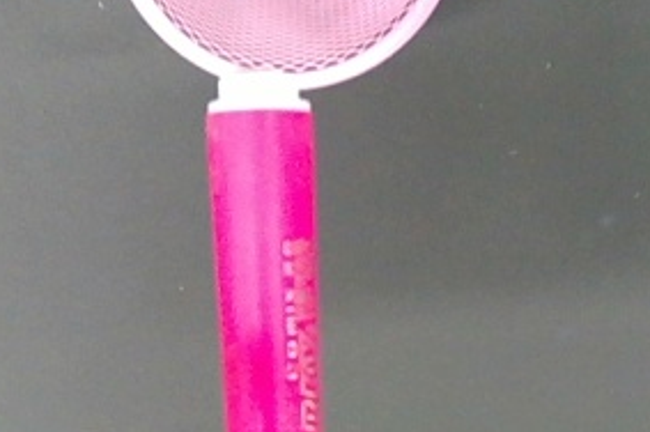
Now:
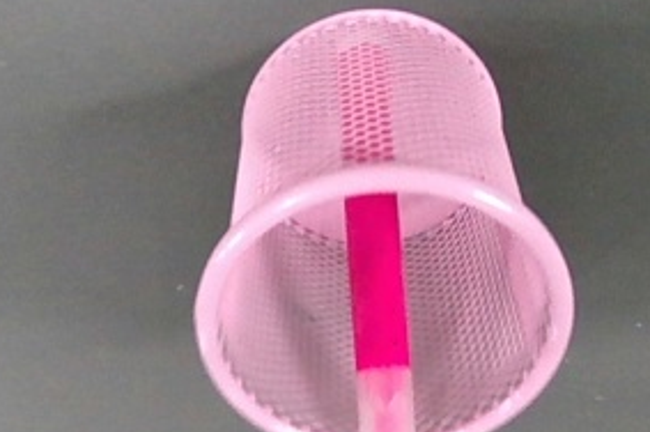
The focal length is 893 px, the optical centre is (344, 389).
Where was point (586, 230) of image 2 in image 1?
out of view
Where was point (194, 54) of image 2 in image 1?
out of view
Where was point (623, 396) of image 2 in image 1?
[536, 150]
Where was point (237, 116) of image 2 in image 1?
out of view
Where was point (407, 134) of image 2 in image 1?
out of view
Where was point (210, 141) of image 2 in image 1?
out of view
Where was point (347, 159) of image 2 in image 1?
out of view
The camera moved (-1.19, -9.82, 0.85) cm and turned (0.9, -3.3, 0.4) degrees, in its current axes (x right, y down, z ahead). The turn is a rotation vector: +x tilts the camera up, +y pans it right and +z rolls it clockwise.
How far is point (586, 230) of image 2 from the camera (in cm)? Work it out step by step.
Same point in image 1: out of view, so can't triangulate
Depth by eye ≈ 30.7 cm
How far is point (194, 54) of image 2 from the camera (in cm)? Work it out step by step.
Same point in image 1: out of view, so can't triangulate
Depth by eye ≈ 26.2 cm
